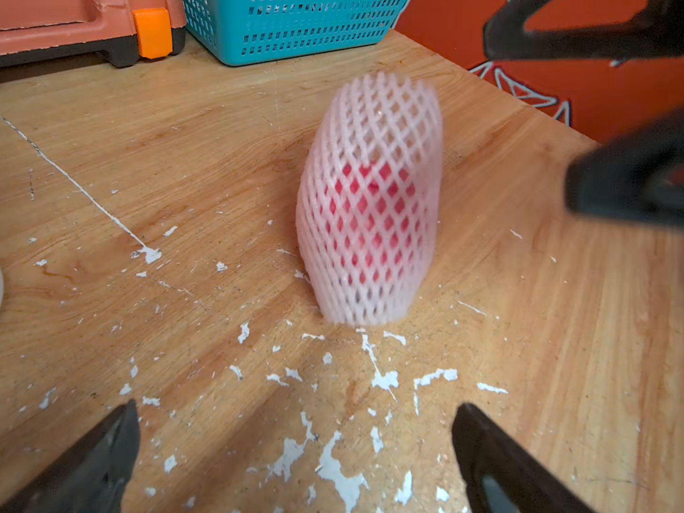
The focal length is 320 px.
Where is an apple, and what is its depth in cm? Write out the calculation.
Pixel: (373, 213)
Endpoints: (370, 162), (375, 281)
Size in pixels = √((375 - 370)² + (281 - 162)²) = 119 px
Physical size ≈ 5.6 cm
Depth = focal length · physical size / size in pixels = 320 · 5.6 / 119 = 15.1 cm
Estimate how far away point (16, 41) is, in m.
0.240
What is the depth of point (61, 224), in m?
0.197
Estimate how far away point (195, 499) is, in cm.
13.2
